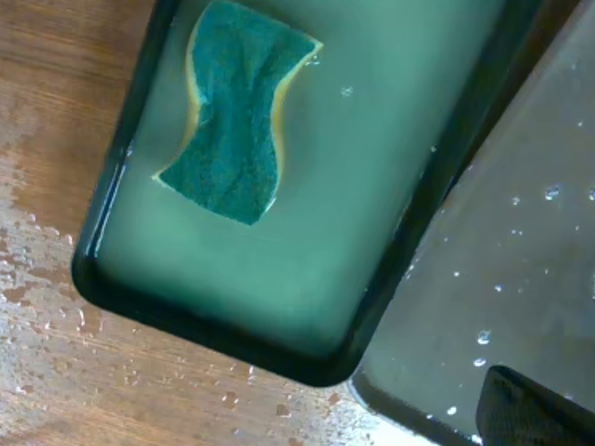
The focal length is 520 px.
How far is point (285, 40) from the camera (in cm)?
28.7
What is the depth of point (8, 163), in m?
0.343
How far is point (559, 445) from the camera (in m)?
0.073
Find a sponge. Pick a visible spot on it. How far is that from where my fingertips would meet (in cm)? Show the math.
Where the fingertips would meet: at (221, 399), depth ≈ 9.5 cm
Sponge: at (248, 53), depth ≈ 28.8 cm
Ahead = object depth - fingertip depth = 28.8 - 9.5 = 19.3 cm
Right of the fingertips ≈ 1.3 cm
Down from the fingertips ≈ -12.4 cm
Total distance = sqrt(ahead^2 + right^2 + down^2) = sqrt(19.3^2 + 1.3^2 + (-12.4)^2) = 23.0 cm
